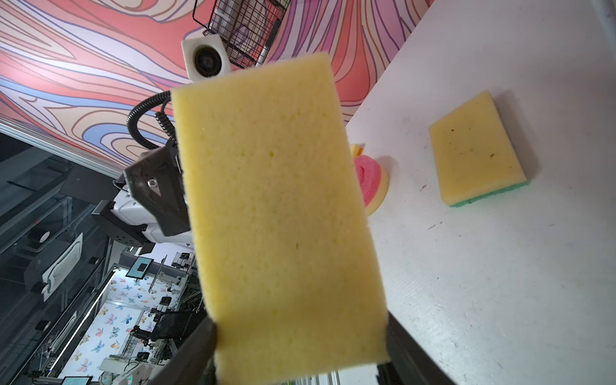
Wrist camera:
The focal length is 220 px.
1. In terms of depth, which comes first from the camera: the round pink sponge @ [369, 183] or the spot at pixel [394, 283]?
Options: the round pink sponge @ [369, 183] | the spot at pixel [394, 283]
the spot at pixel [394, 283]
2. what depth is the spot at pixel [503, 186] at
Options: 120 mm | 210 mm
210 mm
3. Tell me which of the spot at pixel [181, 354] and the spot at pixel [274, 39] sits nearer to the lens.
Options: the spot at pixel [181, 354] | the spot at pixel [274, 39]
the spot at pixel [181, 354]
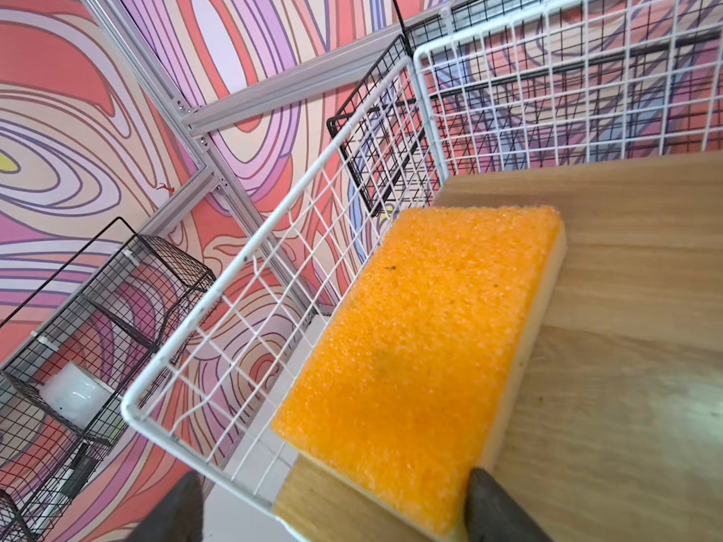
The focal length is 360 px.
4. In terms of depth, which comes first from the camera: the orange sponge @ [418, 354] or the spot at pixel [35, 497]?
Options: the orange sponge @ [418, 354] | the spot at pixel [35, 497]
the orange sponge @ [418, 354]
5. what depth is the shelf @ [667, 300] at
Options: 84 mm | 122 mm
122 mm
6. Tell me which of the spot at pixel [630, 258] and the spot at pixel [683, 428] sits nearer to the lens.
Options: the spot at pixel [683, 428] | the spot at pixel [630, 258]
the spot at pixel [683, 428]
